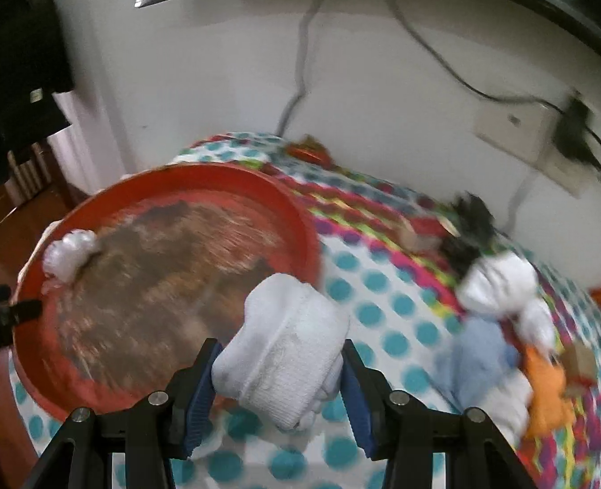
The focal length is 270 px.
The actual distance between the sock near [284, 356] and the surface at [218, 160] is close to 13.8 inches.
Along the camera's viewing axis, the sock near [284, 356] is 3.4 inches out.
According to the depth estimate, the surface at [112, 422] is 2.1 inches from the camera.
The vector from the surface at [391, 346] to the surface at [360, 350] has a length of 1.1 inches.
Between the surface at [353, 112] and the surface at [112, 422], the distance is 16.0 inches.
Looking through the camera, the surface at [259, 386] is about 3.3 inches away.
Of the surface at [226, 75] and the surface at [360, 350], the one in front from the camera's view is the surface at [360, 350].
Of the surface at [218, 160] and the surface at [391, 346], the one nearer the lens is the surface at [391, 346].
